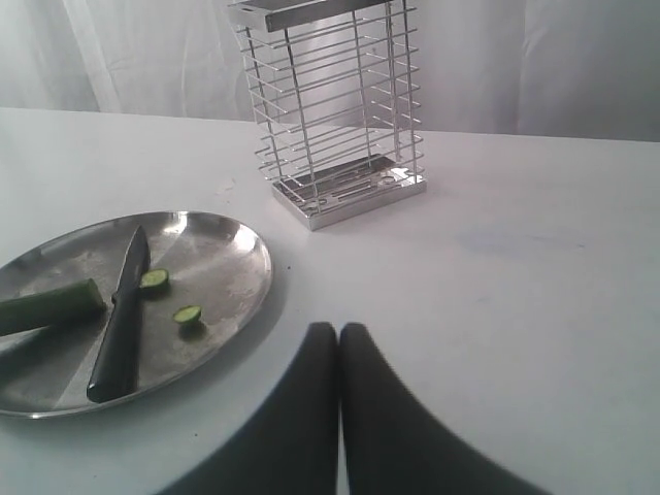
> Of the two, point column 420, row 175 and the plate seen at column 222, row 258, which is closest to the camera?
the plate seen at column 222, row 258
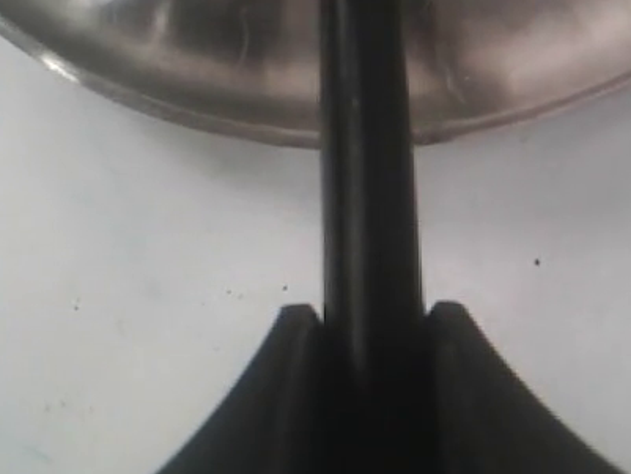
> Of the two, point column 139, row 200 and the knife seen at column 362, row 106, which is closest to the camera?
the knife seen at column 362, row 106
